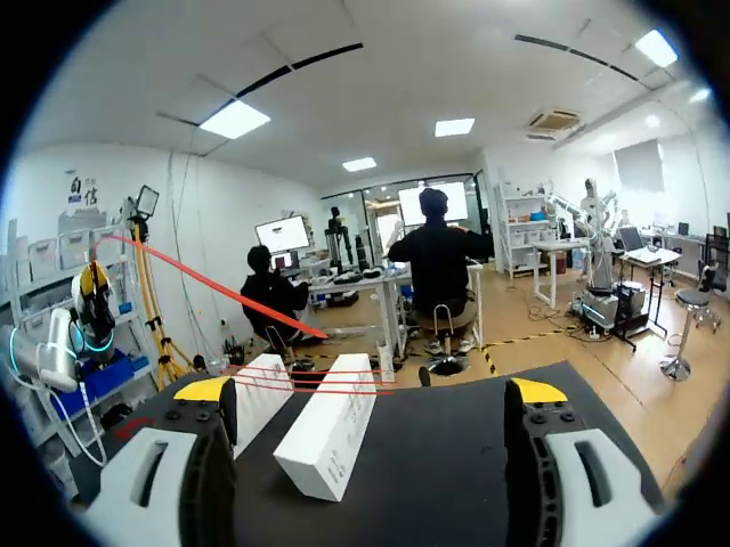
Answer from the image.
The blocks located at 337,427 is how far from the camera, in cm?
That's 28.5 cm.

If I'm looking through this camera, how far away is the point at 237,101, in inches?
Estimated at 60.0 in.

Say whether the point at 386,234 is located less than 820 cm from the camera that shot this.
yes

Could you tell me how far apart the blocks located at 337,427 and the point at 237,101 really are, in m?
I get 2.531 m.

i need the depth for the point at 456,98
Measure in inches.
Its depth is about 84.6 in.

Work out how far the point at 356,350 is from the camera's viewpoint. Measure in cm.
Estimated at 238.6 cm.

